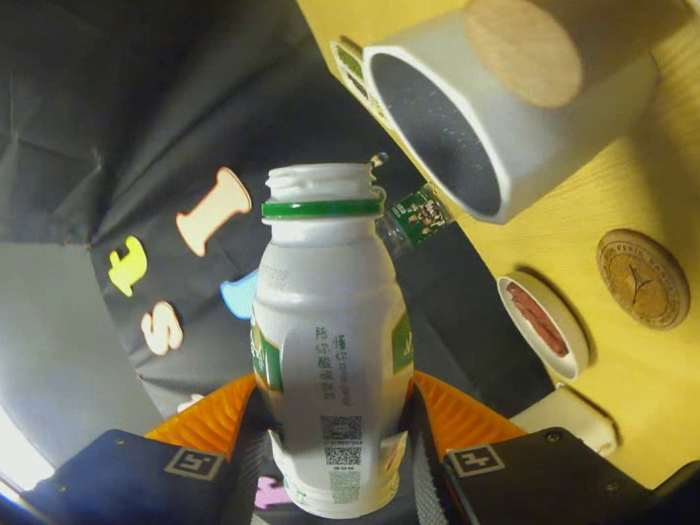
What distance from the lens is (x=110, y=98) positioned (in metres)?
0.566

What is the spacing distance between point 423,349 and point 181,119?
3.262ft

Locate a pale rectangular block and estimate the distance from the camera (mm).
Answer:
(573,415), 336 mm

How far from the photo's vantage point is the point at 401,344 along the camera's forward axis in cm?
10.2

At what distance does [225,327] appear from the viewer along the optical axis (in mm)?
912

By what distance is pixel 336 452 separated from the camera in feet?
0.324

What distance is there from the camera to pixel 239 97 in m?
0.799

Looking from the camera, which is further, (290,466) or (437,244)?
(437,244)

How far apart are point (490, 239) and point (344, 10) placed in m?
0.406

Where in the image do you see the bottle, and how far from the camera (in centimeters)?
[331,341], 9.0 centimeters

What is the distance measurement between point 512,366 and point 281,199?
787mm

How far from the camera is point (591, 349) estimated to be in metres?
0.288

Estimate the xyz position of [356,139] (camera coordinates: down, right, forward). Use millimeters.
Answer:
(-365, 18, 788)

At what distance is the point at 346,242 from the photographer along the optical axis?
0.310ft

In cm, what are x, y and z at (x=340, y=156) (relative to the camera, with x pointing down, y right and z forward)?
(-31.5, -2.4, 80.3)

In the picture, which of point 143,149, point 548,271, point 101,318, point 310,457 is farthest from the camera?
point 101,318

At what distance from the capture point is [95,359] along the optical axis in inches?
43.20

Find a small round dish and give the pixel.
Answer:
(545, 325)

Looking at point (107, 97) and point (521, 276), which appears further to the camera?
point (107, 97)

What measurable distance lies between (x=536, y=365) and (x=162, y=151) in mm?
1274

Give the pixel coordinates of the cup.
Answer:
(489, 124)
